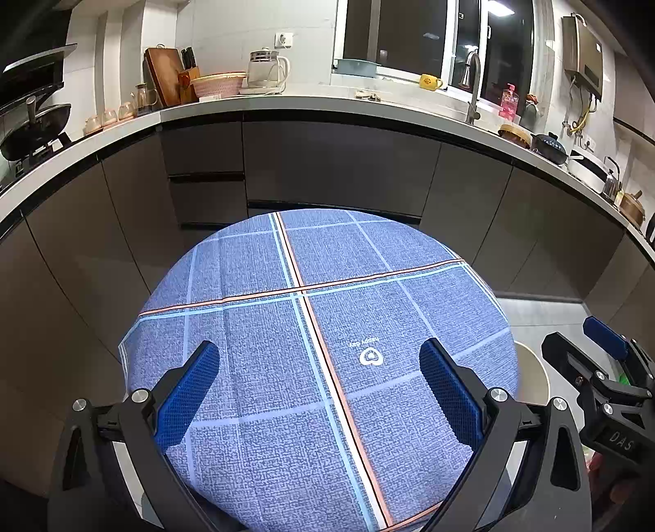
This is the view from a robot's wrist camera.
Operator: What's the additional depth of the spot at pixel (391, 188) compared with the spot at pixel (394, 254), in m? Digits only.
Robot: 0.402
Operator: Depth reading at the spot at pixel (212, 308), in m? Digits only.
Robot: 0.318
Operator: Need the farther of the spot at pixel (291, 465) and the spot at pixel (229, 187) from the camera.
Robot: spot at pixel (229, 187)
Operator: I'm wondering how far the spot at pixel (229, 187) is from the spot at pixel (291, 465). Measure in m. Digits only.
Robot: 0.920
